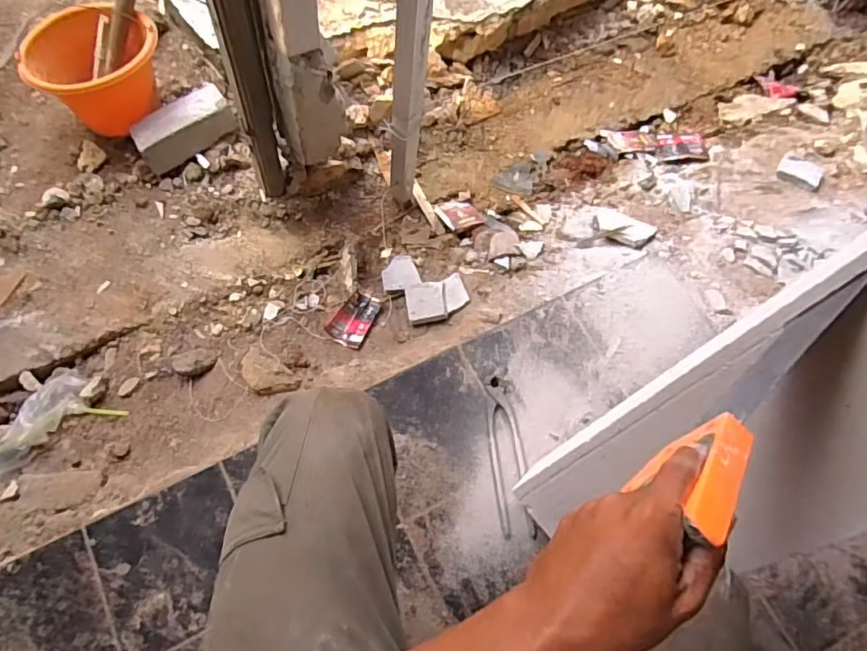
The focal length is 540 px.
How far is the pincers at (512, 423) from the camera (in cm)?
80.8
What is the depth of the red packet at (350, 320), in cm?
99.4
